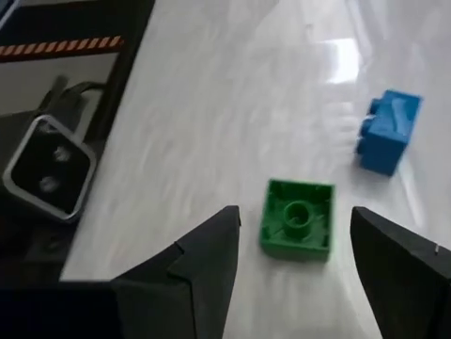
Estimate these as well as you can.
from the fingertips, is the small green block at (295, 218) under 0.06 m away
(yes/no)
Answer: yes
